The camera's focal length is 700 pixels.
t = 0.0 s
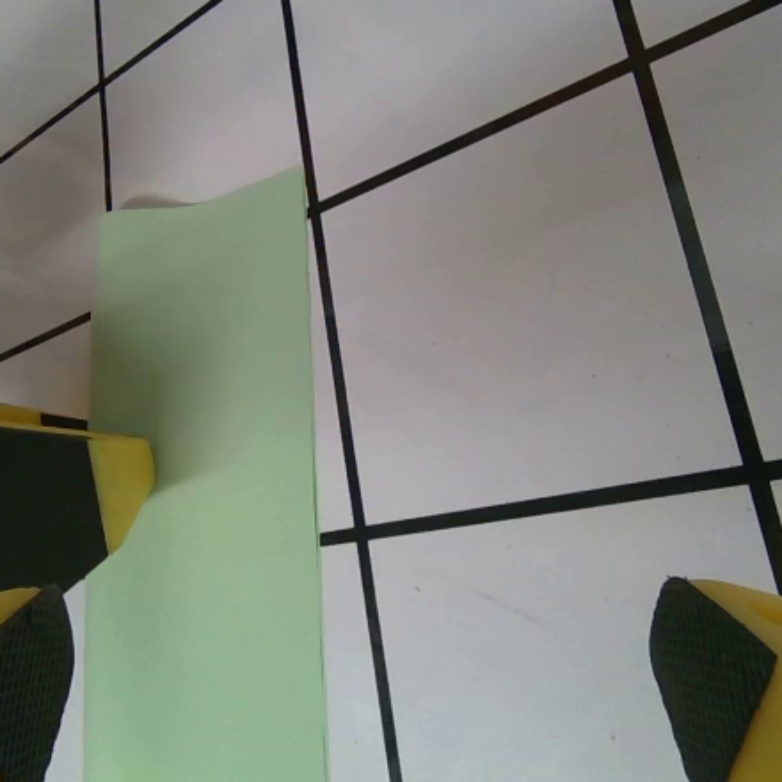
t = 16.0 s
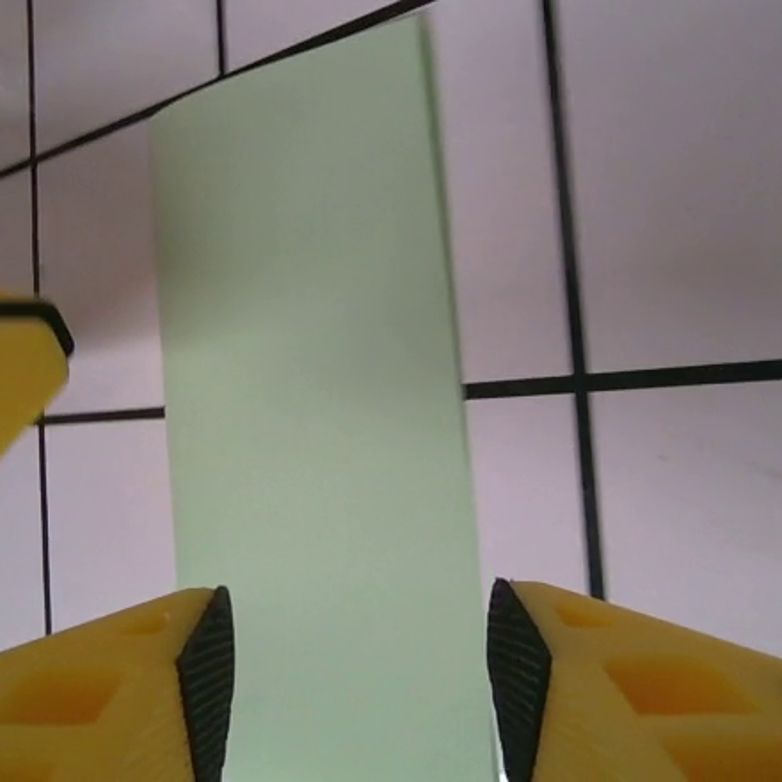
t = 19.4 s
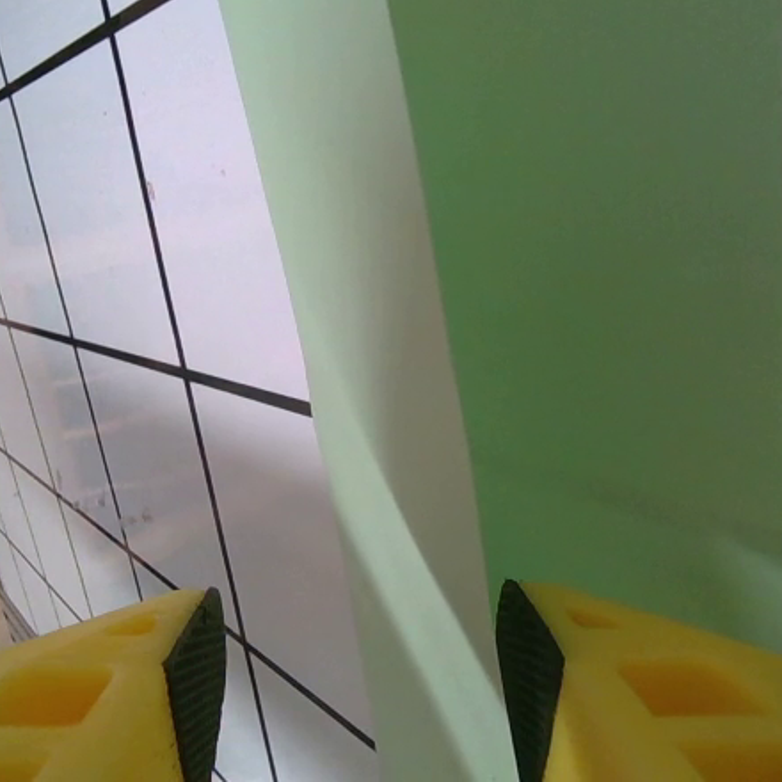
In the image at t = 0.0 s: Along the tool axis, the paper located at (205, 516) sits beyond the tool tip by 0.117 m.
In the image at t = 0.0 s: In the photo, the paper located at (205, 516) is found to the left of the gripper.
